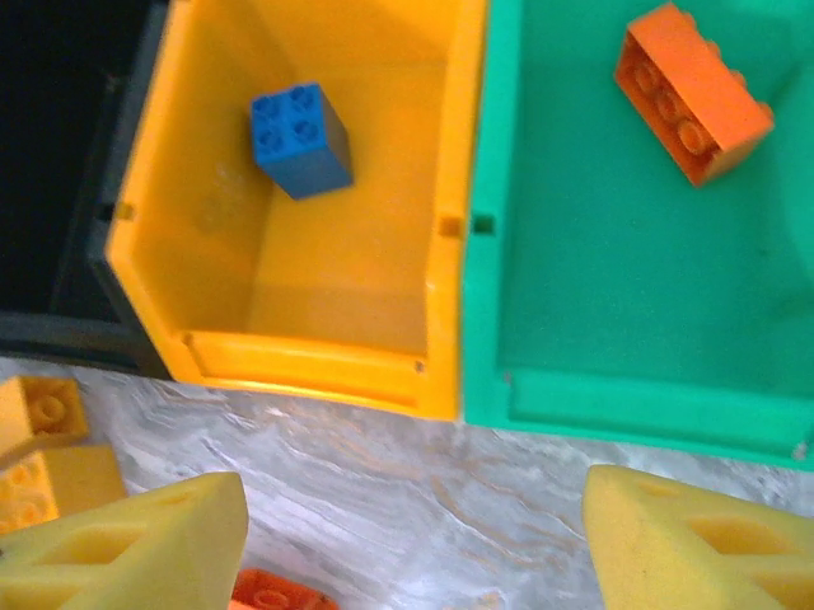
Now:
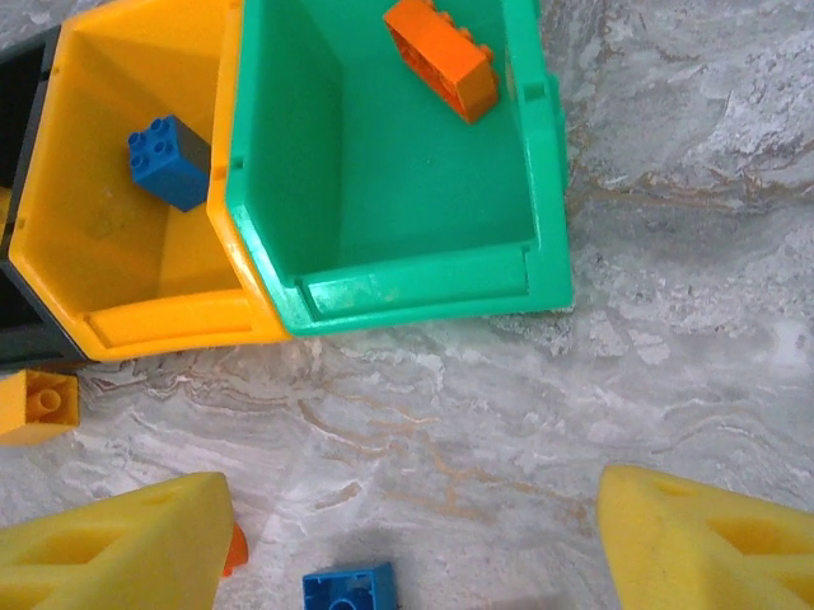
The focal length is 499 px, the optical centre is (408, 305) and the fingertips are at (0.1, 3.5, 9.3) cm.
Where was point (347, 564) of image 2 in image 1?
out of view
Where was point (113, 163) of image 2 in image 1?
[231, 131]
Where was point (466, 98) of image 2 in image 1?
[720, 163]
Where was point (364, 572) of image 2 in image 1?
out of view
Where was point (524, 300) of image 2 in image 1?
[778, 460]
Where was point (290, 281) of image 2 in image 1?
[501, 374]
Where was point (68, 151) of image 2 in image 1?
[188, 115]
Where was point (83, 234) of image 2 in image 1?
[192, 227]
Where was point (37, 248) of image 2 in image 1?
[147, 248]
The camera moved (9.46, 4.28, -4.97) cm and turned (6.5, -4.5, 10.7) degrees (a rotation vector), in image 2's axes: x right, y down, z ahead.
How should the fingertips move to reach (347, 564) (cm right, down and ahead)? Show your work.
Match in image 1: out of view, so can't triangulate
Depth ≈ 21.6 cm
Right of the camera = (x - centre x) * depth / focal length = (347 - 408) * 21.6 / 499 = -2.6 cm
Down from the camera = (y - centre y) * depth / focal length = (564 - 305) * 21.6 / 499 = 11.2 cm
Offset = (right, down, depth) - fingertips = (-2.6, 11.2, 21.6) - (0.1, 3.5, 9.3) = (-2.7, 7.7, 12.3) cm
If I closed now, would that point be between the fingertips? no
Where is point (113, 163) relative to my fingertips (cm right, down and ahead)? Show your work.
Match in image 1: (231, 131)
Lens distortion: small
Without the rotation = (231, 131) rotated by (-6.5, 4.5, -10.7) degrees = (256, 226)
Disparity in x = 256 - 113 = 143 px
Pixels from centre = 256 - 408 = -152 px
Depth = (focal length * move right - pixels from centre * move ahead) / disparity = (499 * 9.46 - (-152) * (-4.97)) / 143 = (4720.54 - 755.44) / 143 = 3965.1 / 143 = 27.7 cm
Right of the camera ≈ -16.6 cm
Down from the camera ≈ -8.0 cm
Offset = (right, down, depth) - fingertips = (-16.6, -8.0, 27.7) - (0.1, 3.5, 9.3) = (-16.7, -11.5, 18.4) cm
If I closed now, would that point be between the fingertips? no
